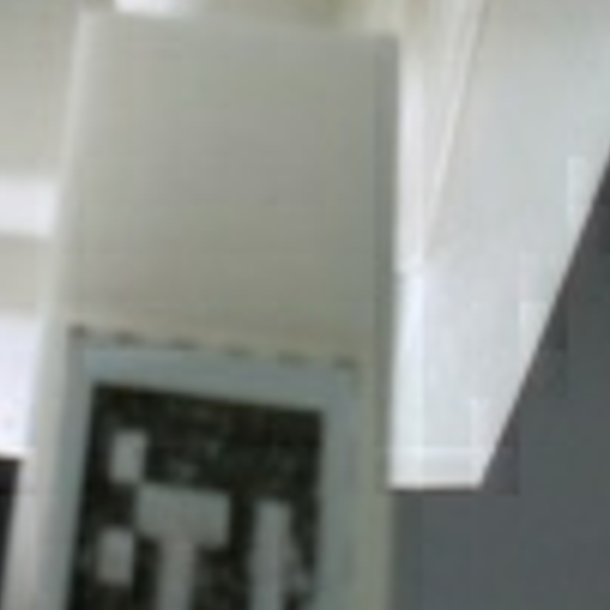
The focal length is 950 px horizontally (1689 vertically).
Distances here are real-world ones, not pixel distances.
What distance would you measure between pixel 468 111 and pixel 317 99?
46 mm

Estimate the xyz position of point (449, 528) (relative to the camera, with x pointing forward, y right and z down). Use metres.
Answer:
(0.218, 0.033, 0.029)

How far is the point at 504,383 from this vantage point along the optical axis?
0.15 meters

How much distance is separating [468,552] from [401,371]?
8.6 cm

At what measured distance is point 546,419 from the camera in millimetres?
202

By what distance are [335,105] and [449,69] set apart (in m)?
0.04

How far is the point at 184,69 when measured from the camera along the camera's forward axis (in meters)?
0.08

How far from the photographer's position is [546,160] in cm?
12.7

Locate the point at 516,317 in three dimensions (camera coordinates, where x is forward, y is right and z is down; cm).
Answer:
(14.0, 3.0, 0.1)

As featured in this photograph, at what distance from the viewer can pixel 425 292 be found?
0.450ft

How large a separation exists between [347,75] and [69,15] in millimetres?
71

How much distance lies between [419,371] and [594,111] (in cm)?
3.4

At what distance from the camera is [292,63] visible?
82 millimetres

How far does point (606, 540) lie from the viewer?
0.736 feet

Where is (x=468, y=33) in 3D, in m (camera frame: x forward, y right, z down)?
(0.116, 0.019, -0.018)

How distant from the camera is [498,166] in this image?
0.416 ft

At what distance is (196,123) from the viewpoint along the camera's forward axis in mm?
79
